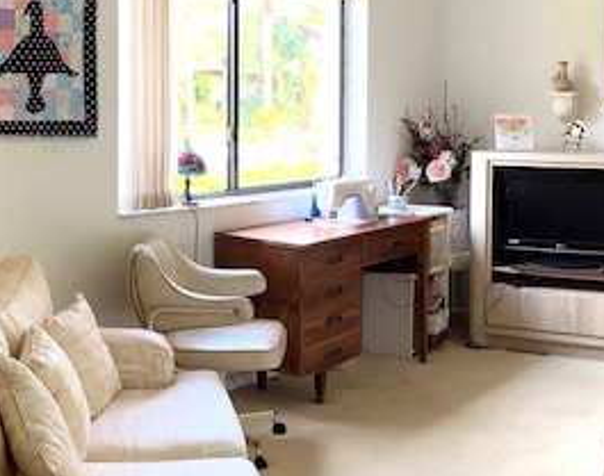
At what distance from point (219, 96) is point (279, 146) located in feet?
1.95

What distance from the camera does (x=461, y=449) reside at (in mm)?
4894

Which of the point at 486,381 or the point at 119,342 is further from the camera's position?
the point at 486,381

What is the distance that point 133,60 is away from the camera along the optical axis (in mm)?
4974

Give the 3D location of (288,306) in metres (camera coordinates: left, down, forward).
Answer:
(0.06, 0.29, 5.21)

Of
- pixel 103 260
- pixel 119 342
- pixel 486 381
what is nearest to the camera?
pixel 119 342

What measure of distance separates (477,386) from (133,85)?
7.43 ft

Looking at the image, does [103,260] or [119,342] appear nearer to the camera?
[119,342]

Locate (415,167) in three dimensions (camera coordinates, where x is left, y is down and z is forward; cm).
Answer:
(-63, -39, 688)

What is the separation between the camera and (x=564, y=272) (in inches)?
262

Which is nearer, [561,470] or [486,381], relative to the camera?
[561,470]

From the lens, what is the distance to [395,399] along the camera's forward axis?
222 inches

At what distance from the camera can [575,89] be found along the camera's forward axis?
708cm

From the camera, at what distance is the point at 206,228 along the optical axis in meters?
5.41

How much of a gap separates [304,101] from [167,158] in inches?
58.5

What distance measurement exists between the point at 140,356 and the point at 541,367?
3019 millimetres

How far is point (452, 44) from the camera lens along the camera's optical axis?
7.46 meters

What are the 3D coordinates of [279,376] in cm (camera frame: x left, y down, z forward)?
(11, 67, 585)

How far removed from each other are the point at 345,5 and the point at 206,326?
2.65 metres

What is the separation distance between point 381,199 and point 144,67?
230 cm

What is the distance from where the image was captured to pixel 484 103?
24.2 feet

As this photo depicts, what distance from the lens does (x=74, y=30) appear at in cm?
448

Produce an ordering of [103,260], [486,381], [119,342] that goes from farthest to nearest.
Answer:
1. [486,381]
2. [103,260]
3. [119,342]
